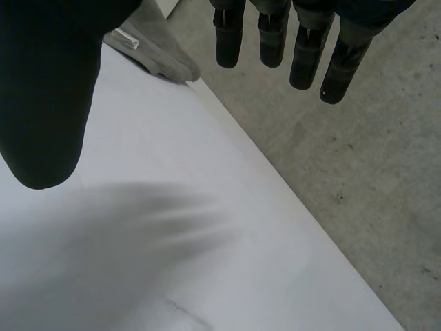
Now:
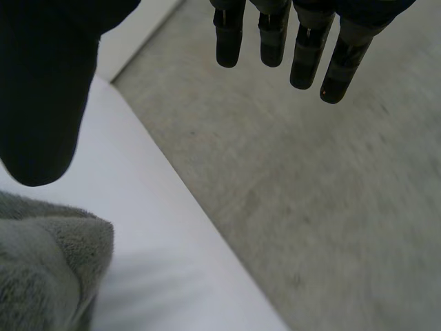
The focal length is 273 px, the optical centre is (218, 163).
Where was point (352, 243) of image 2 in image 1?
[393, 164]
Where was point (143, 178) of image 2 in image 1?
[206, 109]
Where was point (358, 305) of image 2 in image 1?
[395, 216]
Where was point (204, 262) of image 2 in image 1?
[262, 177]
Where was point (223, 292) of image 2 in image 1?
[279, 199]
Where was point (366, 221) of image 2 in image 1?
[408, 144]
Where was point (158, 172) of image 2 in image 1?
[214, 107]
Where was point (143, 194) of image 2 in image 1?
[209, 120]
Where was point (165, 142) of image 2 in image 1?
[215, 83]
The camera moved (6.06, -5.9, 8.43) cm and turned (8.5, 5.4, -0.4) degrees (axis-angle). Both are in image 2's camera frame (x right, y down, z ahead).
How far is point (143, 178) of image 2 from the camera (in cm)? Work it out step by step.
Same point in image 1: (206, 109)
Lens distortion: small
Corrected for the turn = (206, 109) rotated by (-8.5, -5.4, 0.4) degrees = (181, 150)
Parallax in x = 181 - 143 = 38 px
Pixels from centre = 181 - 218 = -37 px
Depth = (focal length * move right - pixels from centre * move ahead) / parallax = (273 * 6.06 - (-37) * 8.43) / 38 = (1654.38 - (-311.91)) / 38 = 1966.29 / 38 = 51.7 cm
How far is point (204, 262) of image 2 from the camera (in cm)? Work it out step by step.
Same point in image 1: (262, 177)
Lens distortion: small
Corrected for the turn = (262, 177) rotated by (-8.5, -5.4, 0.4) degrees = (236, 218)
Parallax in y = 218 - 262 = -44 px
Pixels from centre = 218 - 163 = 55 px
Depth = (focal length * move down - pixels from centre * move ahead) / parallax = (273 * (-5.9) - 55 * 8.43) / (-44) = (-1610.7 - 463.65) / (-44) = -2074.35 / (-44) = 47.1 cm
